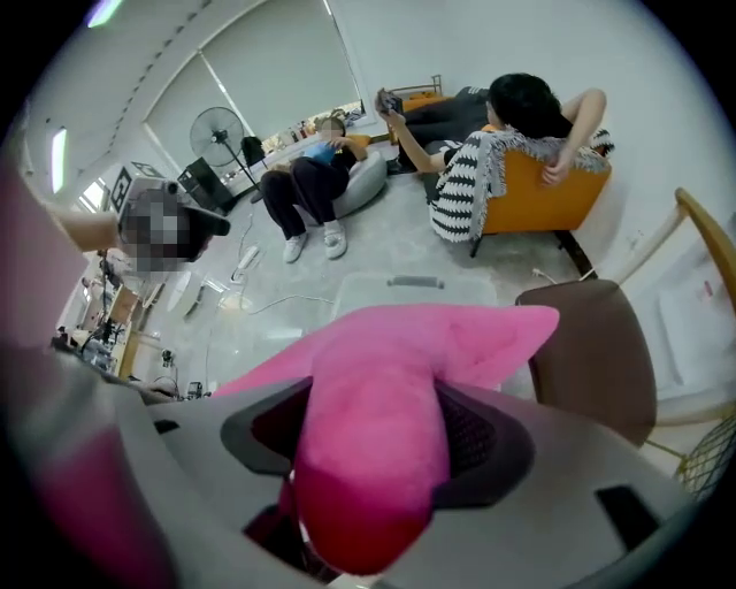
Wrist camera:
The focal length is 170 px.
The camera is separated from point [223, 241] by 170.6 cm.
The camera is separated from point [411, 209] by 104.1 cm.
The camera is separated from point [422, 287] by 50.2 cm.
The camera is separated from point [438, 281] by 46.5 cm.
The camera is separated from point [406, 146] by 56.6 cm.
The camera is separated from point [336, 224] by 98.6 cm.
